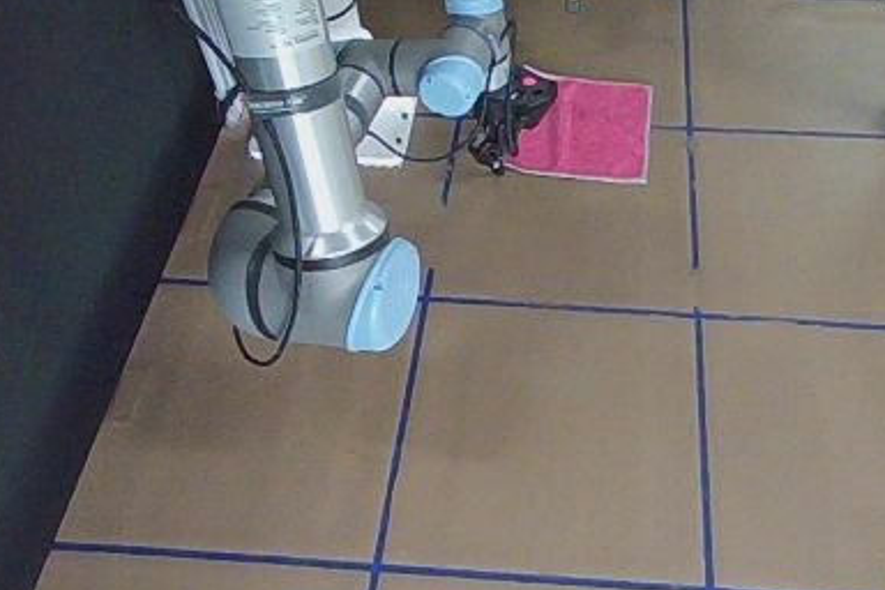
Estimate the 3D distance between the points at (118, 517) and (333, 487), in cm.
26.4
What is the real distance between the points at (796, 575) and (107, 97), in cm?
114.8
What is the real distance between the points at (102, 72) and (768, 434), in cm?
105.5
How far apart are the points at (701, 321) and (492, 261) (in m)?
0.33
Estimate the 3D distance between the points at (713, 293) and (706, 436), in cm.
23.9
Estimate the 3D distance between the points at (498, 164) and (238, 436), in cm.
56.7
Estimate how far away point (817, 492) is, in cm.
108.2
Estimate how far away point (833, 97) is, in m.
1.52
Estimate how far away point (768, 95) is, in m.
1.52
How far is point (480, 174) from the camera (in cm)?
139.9
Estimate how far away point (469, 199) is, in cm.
136.7
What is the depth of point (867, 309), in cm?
125.2
